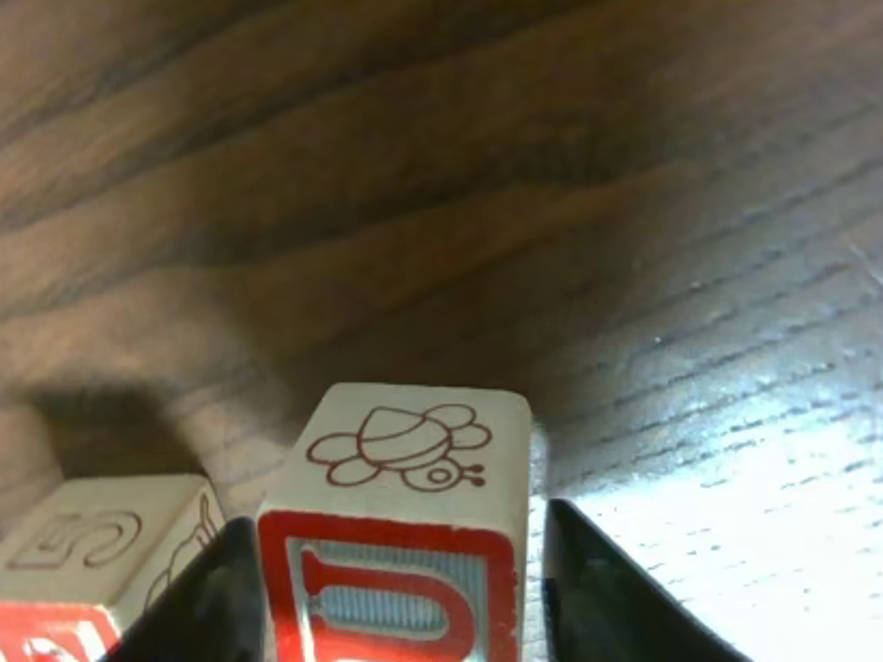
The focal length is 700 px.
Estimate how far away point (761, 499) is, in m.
0.097
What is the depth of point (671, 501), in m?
0.100
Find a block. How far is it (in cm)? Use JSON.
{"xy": [394, 514], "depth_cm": 7.6}
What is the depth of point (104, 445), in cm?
12.0
